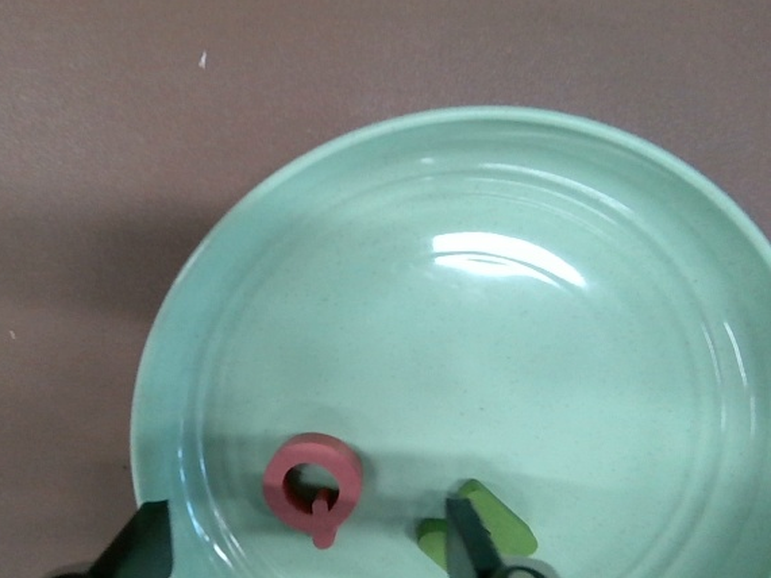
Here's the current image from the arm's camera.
| measured fingertip distance to the green plate at (609, 307) | 11.4 cm |
